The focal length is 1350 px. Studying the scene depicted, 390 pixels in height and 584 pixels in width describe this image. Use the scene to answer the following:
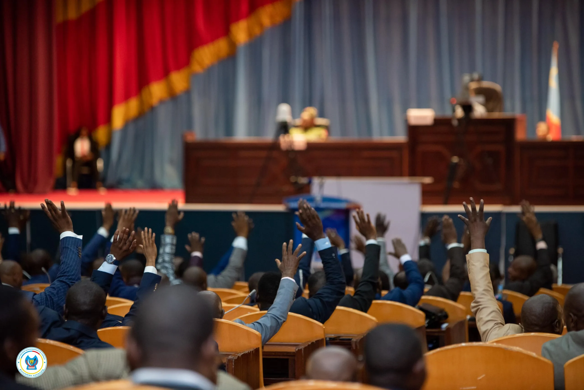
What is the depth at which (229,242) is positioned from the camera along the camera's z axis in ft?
46.1

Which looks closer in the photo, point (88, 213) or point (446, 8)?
point (88, 213)

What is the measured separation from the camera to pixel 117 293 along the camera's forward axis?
296 inches

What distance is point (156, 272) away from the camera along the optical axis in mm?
5574

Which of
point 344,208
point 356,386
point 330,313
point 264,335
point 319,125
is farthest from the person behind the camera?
point 319,125

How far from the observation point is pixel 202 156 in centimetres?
1532

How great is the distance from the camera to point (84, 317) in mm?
4664

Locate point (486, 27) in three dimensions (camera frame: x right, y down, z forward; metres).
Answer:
(3.36, -2.89, 23.25)

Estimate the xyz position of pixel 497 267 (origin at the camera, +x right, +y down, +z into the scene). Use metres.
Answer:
(1.46, 0.51, 9.55)

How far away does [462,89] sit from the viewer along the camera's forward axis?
17156 millimetres

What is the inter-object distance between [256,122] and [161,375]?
21688 mm

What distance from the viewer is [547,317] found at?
5176 mm

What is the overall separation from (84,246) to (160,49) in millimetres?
10769

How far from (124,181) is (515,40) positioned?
725 centimetres

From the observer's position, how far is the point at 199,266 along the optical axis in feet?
28.7

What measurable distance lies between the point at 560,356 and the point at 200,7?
19465mm

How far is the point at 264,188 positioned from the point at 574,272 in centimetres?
362

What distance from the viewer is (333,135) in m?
24.0

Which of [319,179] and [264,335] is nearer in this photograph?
[264,335]

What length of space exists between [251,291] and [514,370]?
11.1ft

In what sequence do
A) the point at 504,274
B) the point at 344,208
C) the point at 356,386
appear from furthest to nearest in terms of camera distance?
the point at 504,274, the point at 344,208, the point at 356,386

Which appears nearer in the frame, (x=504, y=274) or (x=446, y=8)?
(x=504, y=274)

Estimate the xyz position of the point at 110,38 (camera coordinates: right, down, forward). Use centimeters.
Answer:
(-324, -279, 2398)
